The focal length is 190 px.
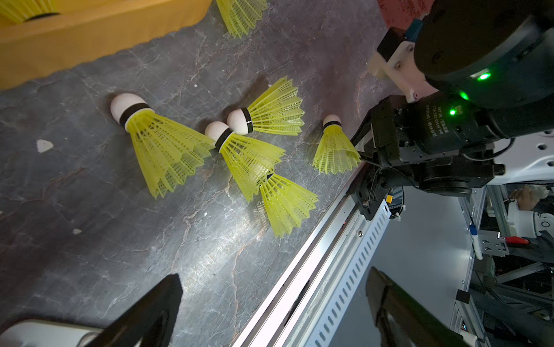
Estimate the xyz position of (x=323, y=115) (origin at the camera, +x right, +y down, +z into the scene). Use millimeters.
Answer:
(78, -84, 310)

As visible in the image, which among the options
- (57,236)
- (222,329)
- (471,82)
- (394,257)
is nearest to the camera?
(471,82)

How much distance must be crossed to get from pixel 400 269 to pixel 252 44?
0.46 metres

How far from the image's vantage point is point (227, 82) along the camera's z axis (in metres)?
0.23

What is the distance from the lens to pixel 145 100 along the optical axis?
0.593ft

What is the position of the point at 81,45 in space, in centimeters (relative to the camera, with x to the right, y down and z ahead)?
(-12.9, -8.0, 13.1)

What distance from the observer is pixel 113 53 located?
0.16 meters

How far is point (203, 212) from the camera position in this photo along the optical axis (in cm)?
20.1

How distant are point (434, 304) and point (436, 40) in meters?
0.58

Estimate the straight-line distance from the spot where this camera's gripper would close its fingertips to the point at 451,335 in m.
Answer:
0.07

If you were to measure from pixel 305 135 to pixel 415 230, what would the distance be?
0.36m

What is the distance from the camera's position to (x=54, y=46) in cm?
11.7

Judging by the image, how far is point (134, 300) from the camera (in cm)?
16.5

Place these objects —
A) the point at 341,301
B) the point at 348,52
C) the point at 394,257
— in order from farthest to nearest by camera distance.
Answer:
the point at 394,257 > the point at 348,52 > the point at 341,301

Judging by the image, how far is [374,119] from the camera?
8.62 inches

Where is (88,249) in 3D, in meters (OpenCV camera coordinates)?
(-0.146, 0.057, 0.152)

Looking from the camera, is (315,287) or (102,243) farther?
(315,287)

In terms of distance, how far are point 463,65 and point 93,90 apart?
25.8cm

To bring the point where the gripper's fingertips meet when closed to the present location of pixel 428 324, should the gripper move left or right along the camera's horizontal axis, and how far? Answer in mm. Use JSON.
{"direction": "right", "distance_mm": 49}

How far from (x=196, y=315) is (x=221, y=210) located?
0.10 m

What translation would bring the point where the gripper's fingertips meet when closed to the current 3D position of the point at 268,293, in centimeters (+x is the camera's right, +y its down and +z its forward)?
(-0.7, 8.6, 13.9)

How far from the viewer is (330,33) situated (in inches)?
13.21

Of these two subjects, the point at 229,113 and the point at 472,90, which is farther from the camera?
the point at 229,113

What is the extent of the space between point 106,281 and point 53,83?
0.15m

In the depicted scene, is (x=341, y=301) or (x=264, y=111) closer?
(x=264, y=111)

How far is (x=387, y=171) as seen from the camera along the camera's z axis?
0.34 meters

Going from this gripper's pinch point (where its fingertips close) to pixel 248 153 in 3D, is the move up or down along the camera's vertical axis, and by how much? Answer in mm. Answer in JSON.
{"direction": "up", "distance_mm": 68}
